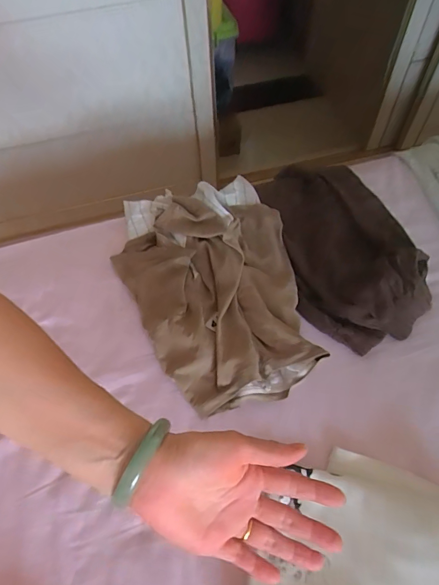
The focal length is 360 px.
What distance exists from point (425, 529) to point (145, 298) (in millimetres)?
419

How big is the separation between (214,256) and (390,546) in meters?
0.407

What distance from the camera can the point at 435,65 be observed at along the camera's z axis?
1.072m

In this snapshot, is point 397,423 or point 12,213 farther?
point 12,213

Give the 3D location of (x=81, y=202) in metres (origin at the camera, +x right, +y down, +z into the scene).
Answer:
(-0.402, -0.264, 1.055)

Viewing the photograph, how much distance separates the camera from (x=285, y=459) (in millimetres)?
279

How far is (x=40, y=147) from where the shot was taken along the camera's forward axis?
0.909m

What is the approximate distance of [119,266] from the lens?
0.568 m

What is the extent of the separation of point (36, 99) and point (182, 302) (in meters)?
0.645

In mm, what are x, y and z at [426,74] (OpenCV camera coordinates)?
(634, -669, 1108)

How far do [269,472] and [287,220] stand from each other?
0.429 m

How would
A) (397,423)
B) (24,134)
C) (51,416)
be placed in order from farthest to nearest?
1. (24,134)
2. (397,423)
3. (51,416)

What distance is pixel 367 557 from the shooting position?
35.3 cm

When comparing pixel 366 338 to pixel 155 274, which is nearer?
pixel 366 338

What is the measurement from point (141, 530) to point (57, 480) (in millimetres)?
113

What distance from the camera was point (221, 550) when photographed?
27.9 centimetres

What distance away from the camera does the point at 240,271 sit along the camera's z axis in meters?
0.536

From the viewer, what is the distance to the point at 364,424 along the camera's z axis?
0.433 metres

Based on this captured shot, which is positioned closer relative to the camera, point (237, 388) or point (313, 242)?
point (237, 388)

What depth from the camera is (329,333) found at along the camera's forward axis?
1.632ft

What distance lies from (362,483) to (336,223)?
36.8 cm

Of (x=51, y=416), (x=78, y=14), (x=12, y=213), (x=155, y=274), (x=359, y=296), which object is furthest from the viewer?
(x=12, y=213)

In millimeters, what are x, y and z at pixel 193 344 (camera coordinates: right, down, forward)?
(-34, 68, 476)
